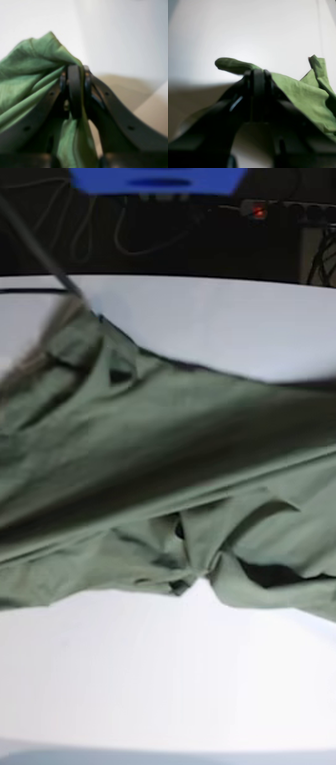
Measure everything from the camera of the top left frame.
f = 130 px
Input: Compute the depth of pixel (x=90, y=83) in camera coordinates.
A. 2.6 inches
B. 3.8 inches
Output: B
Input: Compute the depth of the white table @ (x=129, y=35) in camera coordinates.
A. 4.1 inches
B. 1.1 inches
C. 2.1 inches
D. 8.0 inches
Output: D
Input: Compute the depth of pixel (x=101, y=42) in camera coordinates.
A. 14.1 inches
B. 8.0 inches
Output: B
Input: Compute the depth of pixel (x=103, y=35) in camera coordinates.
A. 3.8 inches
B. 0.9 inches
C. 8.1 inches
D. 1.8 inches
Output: C
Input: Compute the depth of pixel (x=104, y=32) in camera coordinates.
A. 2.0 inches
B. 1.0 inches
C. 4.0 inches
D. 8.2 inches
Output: D
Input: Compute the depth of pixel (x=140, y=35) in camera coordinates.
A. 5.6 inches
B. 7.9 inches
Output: B
